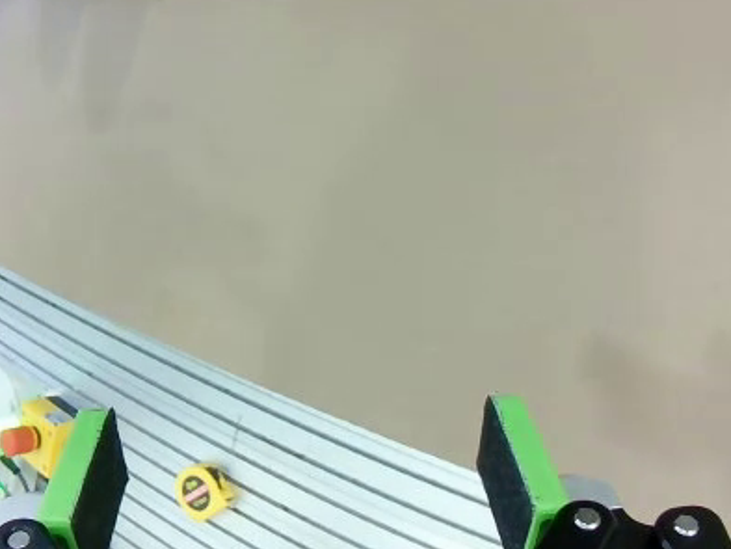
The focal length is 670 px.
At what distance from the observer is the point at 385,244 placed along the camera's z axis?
1.487ft

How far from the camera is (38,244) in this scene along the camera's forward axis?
2.024ft

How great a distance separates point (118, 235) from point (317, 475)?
29.5cm

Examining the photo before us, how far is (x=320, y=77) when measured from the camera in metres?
0.473

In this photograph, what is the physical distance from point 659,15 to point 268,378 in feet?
1.205

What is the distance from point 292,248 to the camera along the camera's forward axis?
1.595ft

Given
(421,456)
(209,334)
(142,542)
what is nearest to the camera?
(209,334)

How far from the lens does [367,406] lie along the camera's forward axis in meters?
0.461

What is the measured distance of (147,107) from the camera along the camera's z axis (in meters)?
0.548

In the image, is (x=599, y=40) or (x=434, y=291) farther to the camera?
(x=434, y=291)

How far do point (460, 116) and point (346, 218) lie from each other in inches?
4.14

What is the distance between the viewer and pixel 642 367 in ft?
1.247

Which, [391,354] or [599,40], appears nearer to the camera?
[599,40]

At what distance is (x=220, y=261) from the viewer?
51.5 cm

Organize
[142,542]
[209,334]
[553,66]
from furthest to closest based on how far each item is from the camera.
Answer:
[142,542]
[209,334]
[553,66]

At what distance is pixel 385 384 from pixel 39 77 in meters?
0.473

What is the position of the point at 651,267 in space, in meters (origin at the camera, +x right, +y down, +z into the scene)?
(0.170, -0.002, 0.377)

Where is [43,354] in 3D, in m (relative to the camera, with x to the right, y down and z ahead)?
(-0.422, 0.112, 0.822)

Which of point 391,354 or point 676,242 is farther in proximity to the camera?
point 391,354

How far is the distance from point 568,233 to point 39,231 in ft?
1.621

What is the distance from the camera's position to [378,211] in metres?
0.455

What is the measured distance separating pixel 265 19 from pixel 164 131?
129 millimetres

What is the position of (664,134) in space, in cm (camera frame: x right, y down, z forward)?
(18.0, -7.9, 37.0)
